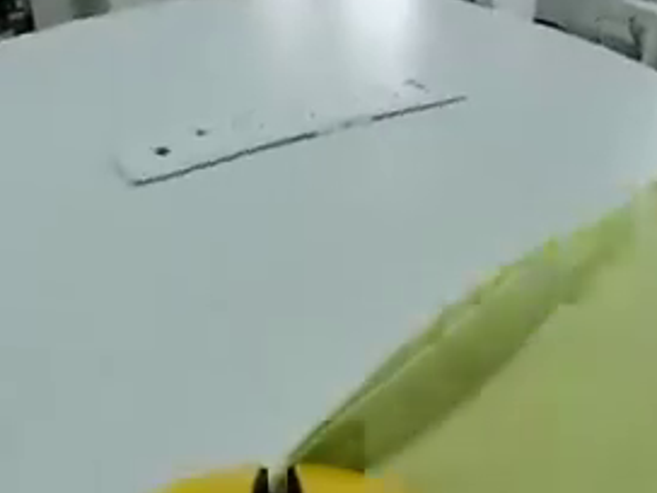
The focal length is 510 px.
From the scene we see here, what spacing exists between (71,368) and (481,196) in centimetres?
23.2

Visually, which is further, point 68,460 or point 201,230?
point 201,230

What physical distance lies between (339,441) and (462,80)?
0.409m

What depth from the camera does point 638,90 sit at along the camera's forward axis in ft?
1.712

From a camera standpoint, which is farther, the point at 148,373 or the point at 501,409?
the point at 148,373

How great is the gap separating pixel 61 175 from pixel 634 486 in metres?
0.336

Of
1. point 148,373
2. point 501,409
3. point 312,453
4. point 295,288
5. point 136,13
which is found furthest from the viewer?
point 136,13

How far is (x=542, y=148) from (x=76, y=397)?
33.7 centimetres

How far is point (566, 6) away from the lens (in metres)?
4.297

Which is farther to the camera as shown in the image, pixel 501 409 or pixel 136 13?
pixel 136 13

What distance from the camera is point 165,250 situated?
23.4 centimetres

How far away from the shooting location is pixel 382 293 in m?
0.218

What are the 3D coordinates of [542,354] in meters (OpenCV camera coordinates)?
(0.077, 0.038, 0.169)

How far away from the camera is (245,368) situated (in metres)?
0.181

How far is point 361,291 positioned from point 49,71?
0.462 meters

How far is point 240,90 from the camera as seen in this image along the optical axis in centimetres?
40.7

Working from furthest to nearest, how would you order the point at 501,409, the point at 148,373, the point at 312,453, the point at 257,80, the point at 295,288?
the point at 257,80 > the point at 295,288 > the point at 148,373 > the point at 501,409 > the point at 312,453

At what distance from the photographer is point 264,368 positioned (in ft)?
0.596

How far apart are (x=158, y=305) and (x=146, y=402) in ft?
0.165

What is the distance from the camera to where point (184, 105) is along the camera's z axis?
38.3 cm

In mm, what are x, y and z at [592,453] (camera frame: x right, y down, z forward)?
(87, 65, 138)

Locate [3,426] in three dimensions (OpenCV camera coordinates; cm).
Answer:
(-11.5, 6.5, 14.7)

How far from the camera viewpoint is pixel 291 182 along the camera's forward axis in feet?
0.948
